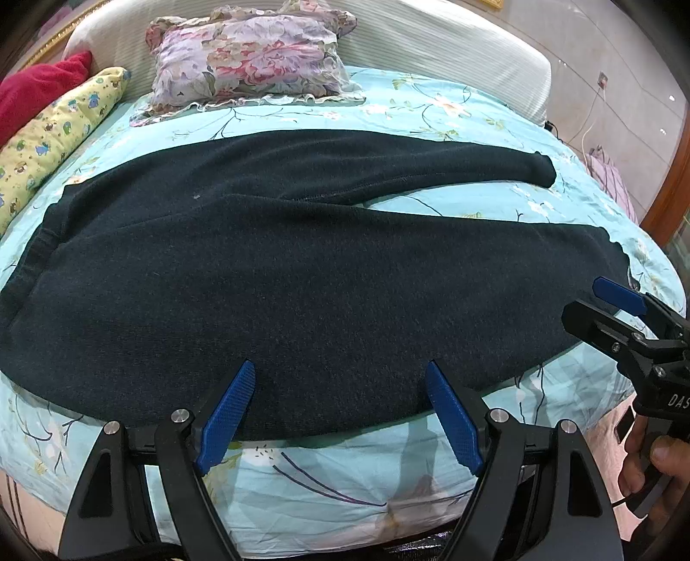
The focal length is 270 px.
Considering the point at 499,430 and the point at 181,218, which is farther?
the point at 181,218

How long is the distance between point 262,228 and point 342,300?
0.241ft

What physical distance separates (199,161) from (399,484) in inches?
12.40

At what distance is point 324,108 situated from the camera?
0.374 metres

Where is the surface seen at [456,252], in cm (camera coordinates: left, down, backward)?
(-8.4, -2.8, -17.7)

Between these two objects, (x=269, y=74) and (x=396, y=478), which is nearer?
(x=396, y=478)

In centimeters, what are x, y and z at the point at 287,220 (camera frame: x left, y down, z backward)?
(3.5, -4.8, -17.4)

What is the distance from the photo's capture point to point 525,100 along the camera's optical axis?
1.679ft

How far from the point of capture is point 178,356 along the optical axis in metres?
0.119

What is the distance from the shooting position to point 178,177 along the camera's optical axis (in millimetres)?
211

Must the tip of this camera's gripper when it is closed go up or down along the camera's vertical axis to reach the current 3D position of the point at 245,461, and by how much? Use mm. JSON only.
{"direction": "down", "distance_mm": 50}

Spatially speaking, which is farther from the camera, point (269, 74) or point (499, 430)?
point (269, 74)

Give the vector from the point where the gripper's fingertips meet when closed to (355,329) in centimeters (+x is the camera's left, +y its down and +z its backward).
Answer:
(-0.9, -1.4, -1.0)

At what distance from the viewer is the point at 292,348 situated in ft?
0.430

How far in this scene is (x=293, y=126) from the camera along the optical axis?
1.050ft

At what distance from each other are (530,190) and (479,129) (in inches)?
8.08

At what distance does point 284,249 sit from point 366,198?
98mm

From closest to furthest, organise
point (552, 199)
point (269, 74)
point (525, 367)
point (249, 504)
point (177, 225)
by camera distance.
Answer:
point (249, 504) < point (525, 367) < point (177, 225) < point (552, 199) < point (269, 74)

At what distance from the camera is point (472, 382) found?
4.90 inches

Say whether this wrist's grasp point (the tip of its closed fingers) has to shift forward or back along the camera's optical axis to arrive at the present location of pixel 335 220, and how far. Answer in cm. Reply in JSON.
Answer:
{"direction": "forward", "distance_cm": 4.8}

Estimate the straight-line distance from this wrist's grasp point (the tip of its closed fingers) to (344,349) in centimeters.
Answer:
0.7

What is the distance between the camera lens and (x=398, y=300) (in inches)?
6.01

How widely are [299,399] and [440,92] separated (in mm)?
673

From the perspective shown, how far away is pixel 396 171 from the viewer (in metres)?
0.237

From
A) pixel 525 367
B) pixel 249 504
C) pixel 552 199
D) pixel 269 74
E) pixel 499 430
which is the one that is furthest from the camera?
pixel 269 74

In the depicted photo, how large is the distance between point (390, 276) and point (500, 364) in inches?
3.40

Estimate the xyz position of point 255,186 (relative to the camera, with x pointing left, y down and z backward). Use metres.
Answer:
(0.071, -0.089, -0.206)
